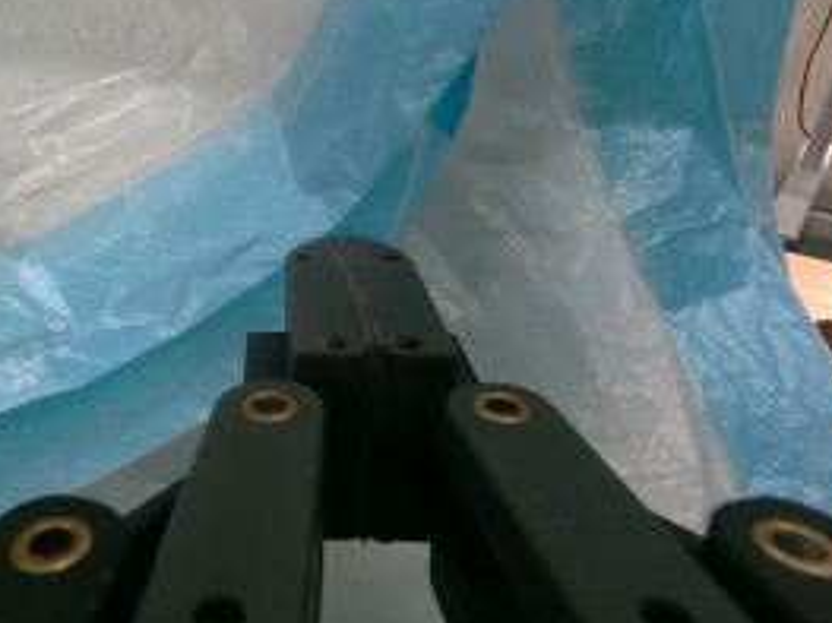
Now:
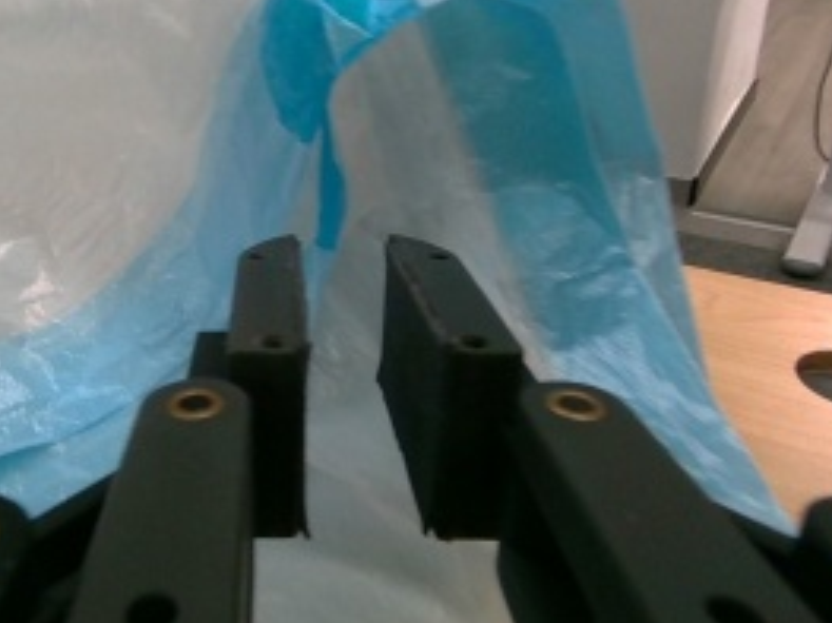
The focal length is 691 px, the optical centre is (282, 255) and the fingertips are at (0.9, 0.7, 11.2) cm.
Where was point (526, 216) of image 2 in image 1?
[635, 157]
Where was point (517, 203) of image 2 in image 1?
[624, 141]
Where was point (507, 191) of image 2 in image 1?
[613, 127]
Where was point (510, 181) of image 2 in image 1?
[618, 116]
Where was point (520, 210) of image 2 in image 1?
[628, 149]
